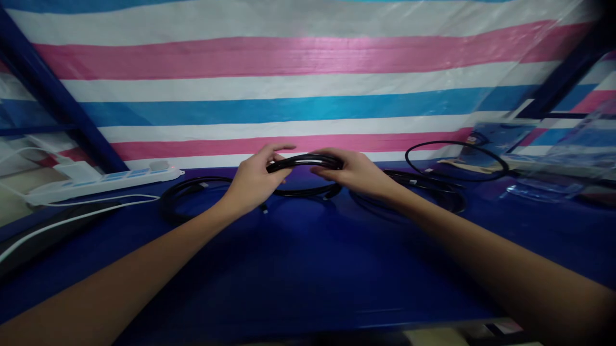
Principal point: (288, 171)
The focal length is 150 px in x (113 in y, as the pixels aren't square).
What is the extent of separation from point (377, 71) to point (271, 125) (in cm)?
30.3

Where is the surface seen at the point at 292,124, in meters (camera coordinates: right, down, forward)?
(0.012, -0.179, 0.436)

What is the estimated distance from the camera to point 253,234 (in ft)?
0.921

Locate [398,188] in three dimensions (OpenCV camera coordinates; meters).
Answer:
(0.127, 0.025, 0.173)

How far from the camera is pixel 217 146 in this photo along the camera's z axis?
1.559 feet

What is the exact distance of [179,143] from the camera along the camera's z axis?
1.475ft

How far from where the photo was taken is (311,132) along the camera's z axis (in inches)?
17.74

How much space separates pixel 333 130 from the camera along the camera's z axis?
0.440m

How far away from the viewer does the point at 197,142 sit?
45.6 cm

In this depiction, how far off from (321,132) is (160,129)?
446 mm

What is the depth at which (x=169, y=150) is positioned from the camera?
18.22 inches

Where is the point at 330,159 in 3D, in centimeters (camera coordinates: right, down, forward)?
(5.8, -2.2, 20.6)

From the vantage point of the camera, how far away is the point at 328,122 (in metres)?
0.431

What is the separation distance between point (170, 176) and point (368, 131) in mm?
556

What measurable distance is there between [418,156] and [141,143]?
84.7cm

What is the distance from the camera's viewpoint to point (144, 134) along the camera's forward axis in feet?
1.342
